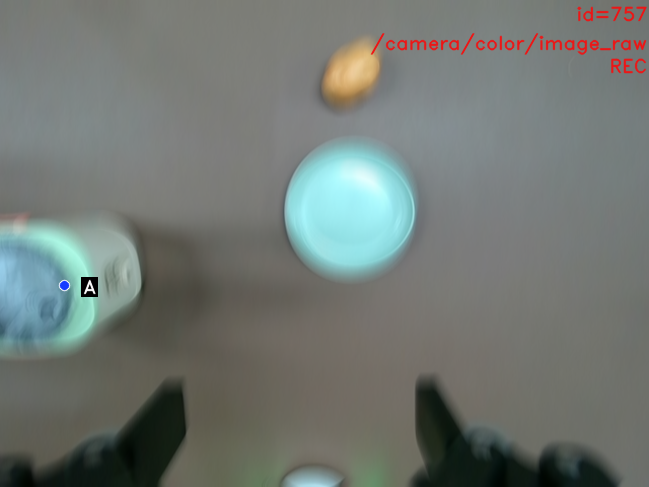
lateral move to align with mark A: Left 316 millimeters
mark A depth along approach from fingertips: 315 millimeters
